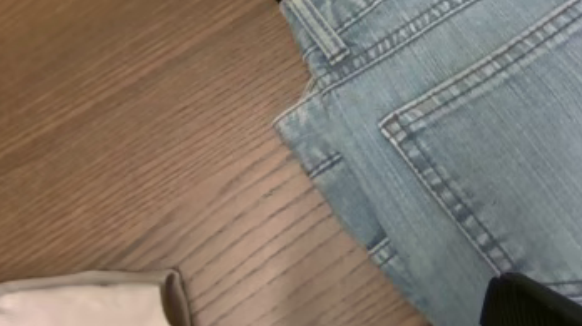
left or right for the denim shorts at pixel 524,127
right
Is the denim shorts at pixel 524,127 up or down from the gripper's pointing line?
down
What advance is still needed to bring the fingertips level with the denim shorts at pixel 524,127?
157 mm
